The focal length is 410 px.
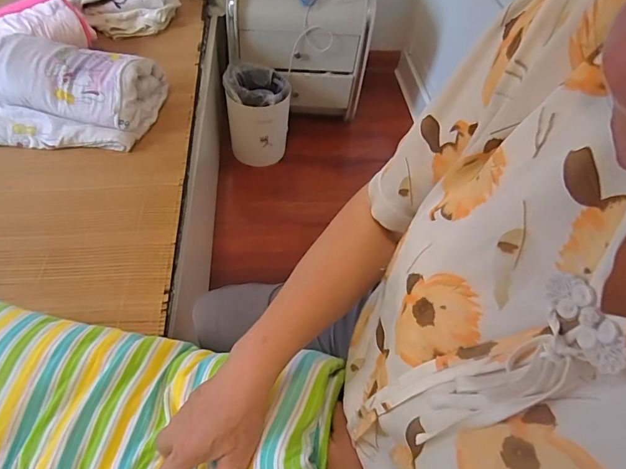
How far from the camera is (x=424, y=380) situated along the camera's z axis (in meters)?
0.279

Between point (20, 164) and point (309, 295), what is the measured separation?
782 millimetres

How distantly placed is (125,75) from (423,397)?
0.841 m

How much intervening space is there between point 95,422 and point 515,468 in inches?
16.50

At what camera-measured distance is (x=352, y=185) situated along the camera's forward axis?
4.735 feet

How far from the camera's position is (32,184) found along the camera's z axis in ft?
2.595

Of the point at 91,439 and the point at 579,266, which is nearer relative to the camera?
the point at 579,266

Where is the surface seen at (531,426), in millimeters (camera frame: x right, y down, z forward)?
(106, 94, 213)

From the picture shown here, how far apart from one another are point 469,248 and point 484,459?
117 mm

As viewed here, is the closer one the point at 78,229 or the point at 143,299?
the point at 143,299

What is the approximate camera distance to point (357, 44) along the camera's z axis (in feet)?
4.617

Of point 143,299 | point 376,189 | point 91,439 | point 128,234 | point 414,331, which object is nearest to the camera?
point 414,331

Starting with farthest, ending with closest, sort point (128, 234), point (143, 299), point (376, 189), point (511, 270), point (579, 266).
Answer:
point (128, 234), point (143, 299), point (376, 189), point (511, 270), point (579, 266)

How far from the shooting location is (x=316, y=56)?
1414 mm

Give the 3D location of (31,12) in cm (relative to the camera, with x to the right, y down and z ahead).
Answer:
(-71.0, -56.0, 97.6)

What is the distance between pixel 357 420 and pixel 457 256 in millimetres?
162

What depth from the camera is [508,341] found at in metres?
0.247

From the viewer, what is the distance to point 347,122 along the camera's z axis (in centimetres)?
162.7

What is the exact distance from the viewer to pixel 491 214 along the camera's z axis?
0.260 meters

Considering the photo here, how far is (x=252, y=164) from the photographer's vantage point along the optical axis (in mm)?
1442

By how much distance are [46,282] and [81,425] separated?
31.4cm

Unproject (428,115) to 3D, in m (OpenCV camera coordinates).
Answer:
(0.090, -0.094, 0.334)

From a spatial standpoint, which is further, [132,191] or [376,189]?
[132,191]
